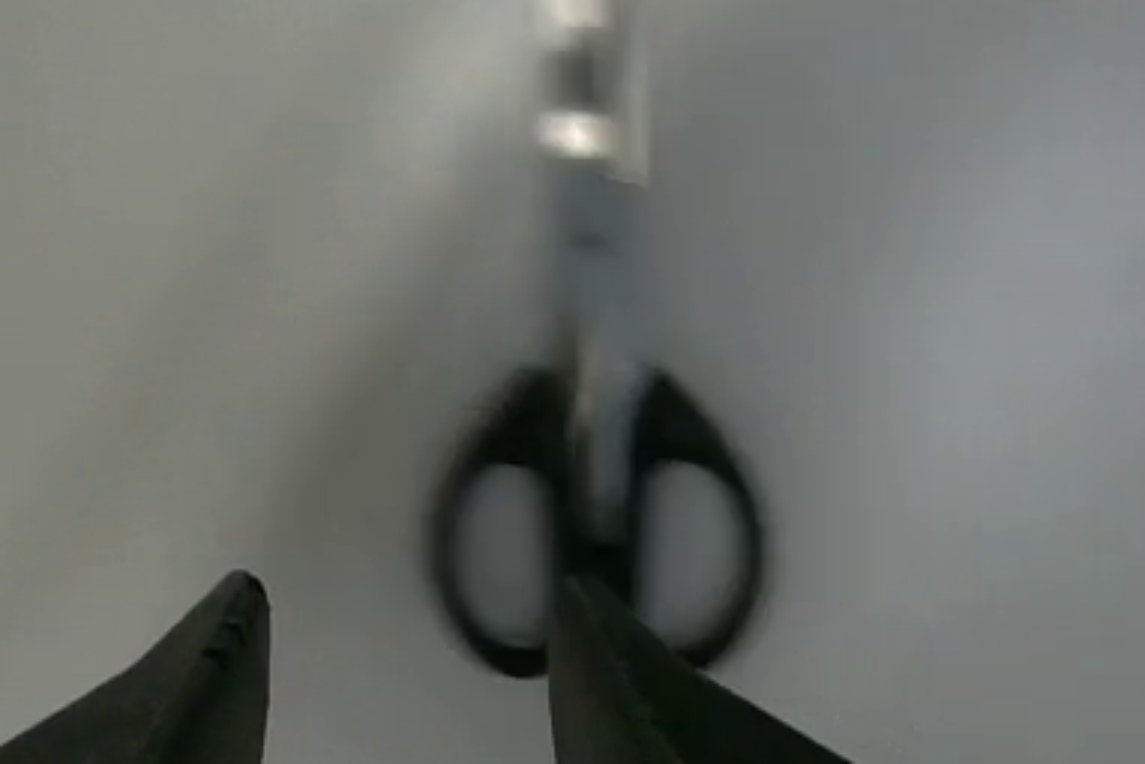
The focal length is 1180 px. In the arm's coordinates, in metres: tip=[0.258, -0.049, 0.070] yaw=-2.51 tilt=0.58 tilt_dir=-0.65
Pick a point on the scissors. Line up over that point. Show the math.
Scissors: pixel (597, 507)
Going straight down, the gripper lands at: (493, 411)
Gap right in the picture ≈ 0.021 m
Gap up in the picture ≈ -0.019 m
Picture right, in the arm's axes = (cos(yaw), sin(yaw)) = (cos(-2.51), sin(-2.51)) = (-0.807, -0.590)
Picture up, in the arm's axes = (-sin(yaw), cos(yaw)) = (0.590, -0.807)
Move = gap right * picture right + gap up * picture up = 0.021 * (-0.807, -0.590) + (-0.019) * (0.590, -0.807) = (-0.028, 0.003) m
Target = tip + move = (0.258, -0.049) + (-0.028, 0.003) = (0.230, -0.046) m
Distance to move = sqrt((-0.028)^2 + 0.003^2) = 0.028 m
Lined up before the move (within 0.02 m)? 0.028 >= 0.02, so no
